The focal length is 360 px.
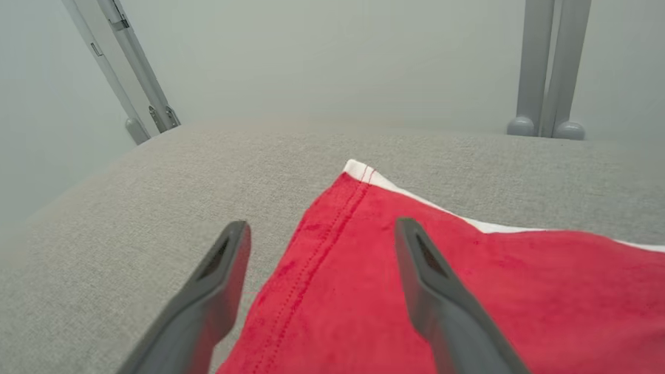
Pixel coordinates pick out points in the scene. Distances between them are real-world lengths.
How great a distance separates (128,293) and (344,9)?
1.957 feet

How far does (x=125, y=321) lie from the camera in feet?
0.811

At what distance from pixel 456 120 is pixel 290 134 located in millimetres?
367

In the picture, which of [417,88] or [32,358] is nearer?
[32,358]

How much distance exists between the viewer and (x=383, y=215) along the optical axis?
19.1 centimetres

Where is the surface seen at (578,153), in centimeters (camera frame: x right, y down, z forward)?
(20.4, -2.8, 31.3)

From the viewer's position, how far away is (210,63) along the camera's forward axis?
3.060ft

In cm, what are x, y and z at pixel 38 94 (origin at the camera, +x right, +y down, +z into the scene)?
(-73.9, -23.3, 86.5)

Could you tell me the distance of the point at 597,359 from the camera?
0.128 m

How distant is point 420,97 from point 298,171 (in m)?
0.416

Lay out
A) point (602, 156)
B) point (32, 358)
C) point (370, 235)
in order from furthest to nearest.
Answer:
point (602, 156) > point (32, 358) > point (370, 235)

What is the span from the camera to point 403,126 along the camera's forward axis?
0.749 m

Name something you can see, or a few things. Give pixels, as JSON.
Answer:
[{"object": "garment", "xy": [561, 307]}]

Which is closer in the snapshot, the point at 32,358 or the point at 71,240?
the point at 32,358

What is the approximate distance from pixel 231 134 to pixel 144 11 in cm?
70.1

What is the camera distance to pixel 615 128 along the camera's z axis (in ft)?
1.818

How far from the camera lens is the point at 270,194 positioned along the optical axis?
0.334 metres

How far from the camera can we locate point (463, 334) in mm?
71
